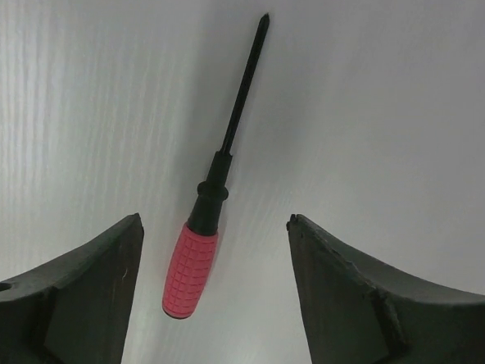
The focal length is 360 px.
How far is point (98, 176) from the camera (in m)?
0.182
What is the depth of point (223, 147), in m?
0.179
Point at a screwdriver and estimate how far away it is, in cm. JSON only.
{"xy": [195, 248], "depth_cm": 18.5}
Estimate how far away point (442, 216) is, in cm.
21.9
